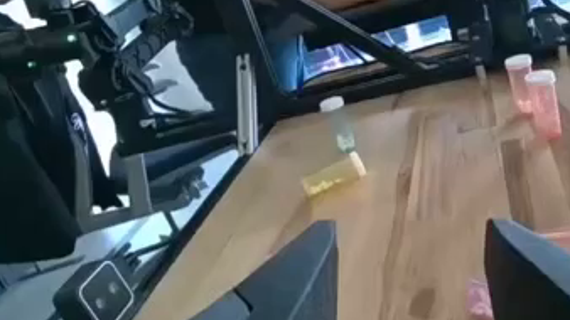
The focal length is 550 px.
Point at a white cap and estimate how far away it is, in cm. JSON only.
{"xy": [333, 103], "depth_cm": 68.0}
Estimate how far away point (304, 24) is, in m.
0.77
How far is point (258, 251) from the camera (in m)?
0.48
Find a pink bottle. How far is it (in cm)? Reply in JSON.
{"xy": [543, 78], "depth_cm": 50.1}
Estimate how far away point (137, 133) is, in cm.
87.2
